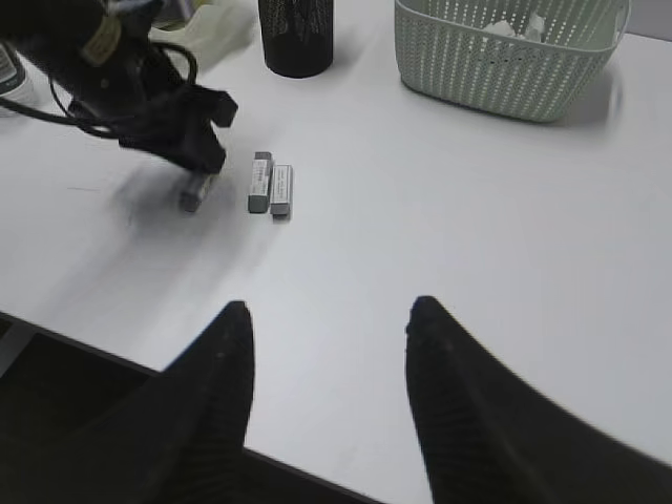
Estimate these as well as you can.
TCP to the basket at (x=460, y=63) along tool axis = 39.3 cm
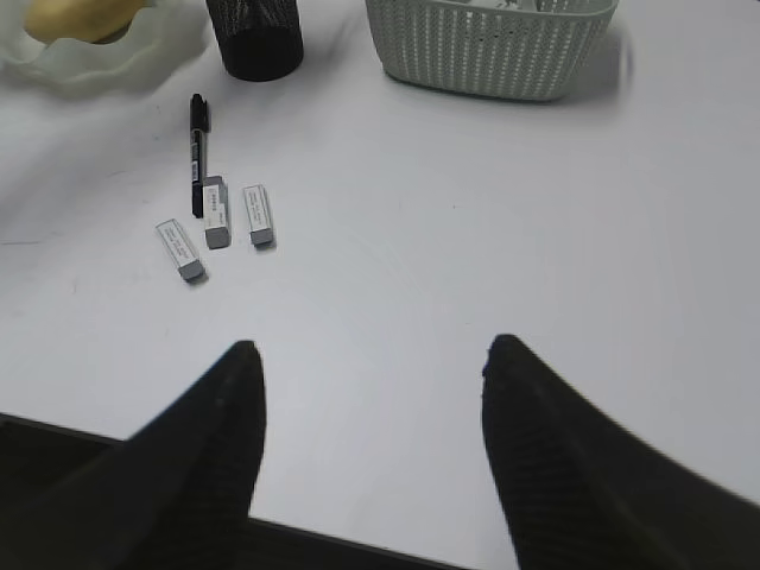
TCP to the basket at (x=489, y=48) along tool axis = 38.6 cm
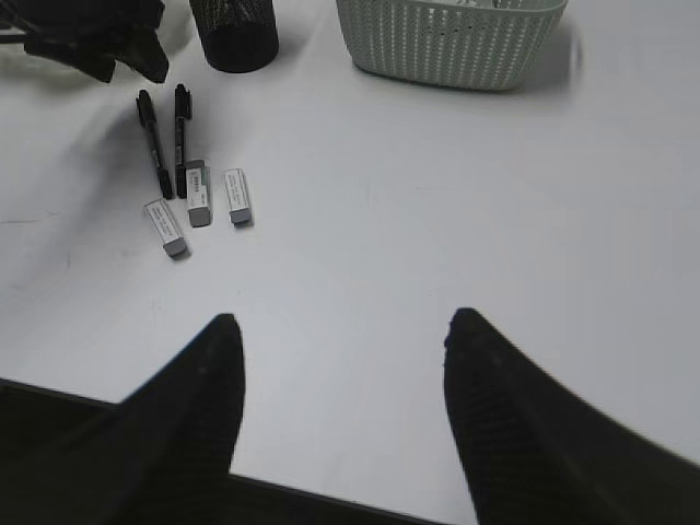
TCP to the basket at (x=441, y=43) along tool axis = 39.0 cm
